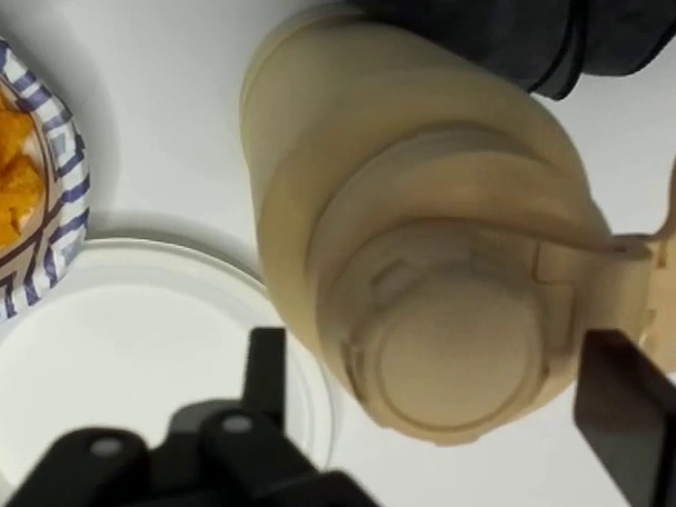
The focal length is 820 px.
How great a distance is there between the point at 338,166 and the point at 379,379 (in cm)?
6.0

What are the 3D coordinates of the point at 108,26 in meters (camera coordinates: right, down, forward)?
(-0.105, -0.104, 0.369)

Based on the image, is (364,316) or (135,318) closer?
(364,316)

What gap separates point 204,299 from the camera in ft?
1.362

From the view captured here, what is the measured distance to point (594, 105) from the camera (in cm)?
41.4

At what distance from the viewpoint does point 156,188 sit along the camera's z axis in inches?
15.74

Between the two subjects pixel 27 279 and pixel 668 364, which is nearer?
pixel 668 364

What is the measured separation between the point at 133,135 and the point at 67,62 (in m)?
0.044

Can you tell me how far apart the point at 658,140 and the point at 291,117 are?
0.257m

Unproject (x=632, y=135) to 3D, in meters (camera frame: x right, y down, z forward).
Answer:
(0.146, -0.059, 0.422)

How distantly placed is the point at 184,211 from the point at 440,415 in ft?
0.897

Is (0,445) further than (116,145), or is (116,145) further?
(0,445)

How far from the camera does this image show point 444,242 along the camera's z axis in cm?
15.9

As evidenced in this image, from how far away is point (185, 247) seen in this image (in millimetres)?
397

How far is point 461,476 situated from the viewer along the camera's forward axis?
489 millimetres

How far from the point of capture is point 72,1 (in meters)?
0.363

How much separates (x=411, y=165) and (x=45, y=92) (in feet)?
0.740

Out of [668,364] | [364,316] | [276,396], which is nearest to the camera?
[276,396]

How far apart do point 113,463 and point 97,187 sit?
30.7 cm

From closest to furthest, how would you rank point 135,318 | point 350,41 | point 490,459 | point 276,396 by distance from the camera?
point 276,396
point 350,41
point 135,318
point 490,459

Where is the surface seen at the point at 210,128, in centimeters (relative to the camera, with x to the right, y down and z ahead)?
(-6.2, -6.0, 39.2)

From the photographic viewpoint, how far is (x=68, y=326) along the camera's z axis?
0.417 metres

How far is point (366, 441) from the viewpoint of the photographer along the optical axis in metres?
0.471
